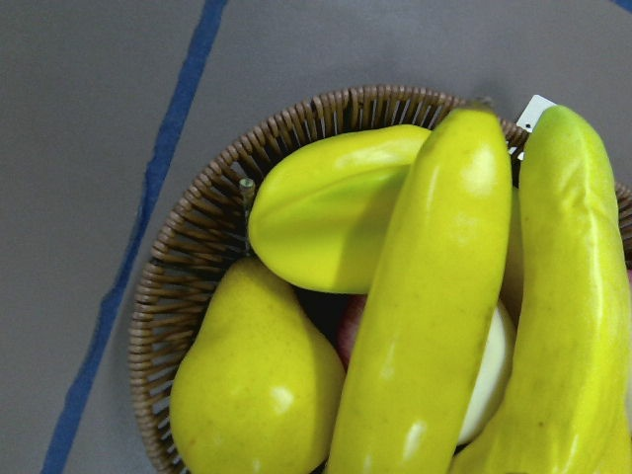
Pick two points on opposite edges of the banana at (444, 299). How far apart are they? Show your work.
True size ≈ 3.9 cm
Opposite edges: (372, 280), (492, 313)
Size in pixels = √((492 − 372)² + (313 − 280)²) = 124 px
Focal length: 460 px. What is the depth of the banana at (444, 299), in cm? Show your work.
Depth = focal length × true size ÷ size in pixels = 460 × 3.9 ÷ 124 = 14.5 cm
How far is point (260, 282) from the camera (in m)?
0.19
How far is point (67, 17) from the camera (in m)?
0.21
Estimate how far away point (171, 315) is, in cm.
20.0
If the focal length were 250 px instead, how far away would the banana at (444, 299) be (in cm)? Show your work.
Depth = focal length × true size ÷ size in pixels = 250 × 3.9 ÷ 124 = 7.9 cm
